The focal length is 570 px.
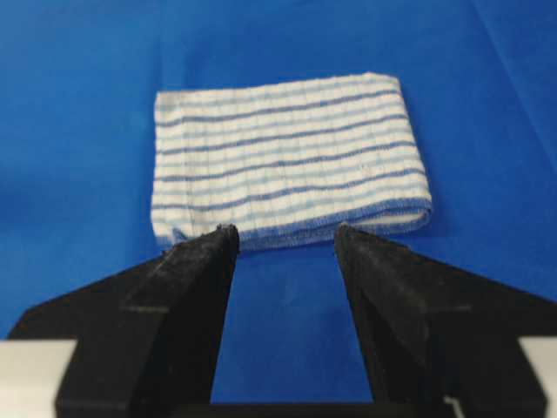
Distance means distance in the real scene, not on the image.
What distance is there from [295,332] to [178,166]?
14.6cm

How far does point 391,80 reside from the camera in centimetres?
43.4

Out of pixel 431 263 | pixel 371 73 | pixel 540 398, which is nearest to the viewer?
pixel 540 398

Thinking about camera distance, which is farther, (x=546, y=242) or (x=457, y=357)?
(x=546, y=242)

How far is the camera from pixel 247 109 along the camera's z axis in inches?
16.81

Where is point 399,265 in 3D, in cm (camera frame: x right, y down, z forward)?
(2.6, 1.0, 12.0)

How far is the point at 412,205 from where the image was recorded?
0.359 metres

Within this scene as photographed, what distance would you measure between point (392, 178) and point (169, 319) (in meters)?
0.296

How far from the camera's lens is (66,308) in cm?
9.7

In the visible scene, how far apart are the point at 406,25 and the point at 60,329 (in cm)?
47.0

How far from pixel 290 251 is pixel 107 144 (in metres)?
0.168

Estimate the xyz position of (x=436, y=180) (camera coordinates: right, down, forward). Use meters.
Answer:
(0.112, -0.025, 0.392)

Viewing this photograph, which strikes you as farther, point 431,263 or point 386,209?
point 386,209

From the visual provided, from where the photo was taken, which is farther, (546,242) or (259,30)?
(259,30)

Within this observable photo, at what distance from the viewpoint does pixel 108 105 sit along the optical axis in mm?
453

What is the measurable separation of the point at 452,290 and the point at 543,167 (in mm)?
332

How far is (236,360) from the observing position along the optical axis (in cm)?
32.5

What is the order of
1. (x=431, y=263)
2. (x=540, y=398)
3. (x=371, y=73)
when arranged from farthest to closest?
(x=371, y=73)
(x=431, y=263)
(x=540, y=398)

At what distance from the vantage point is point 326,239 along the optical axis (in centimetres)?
36.7

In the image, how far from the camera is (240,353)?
327 mm

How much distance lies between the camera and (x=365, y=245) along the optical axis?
0.140m

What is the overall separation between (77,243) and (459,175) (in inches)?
10.40

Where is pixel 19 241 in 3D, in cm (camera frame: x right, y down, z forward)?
(-17.1, 1.6, 37.9)
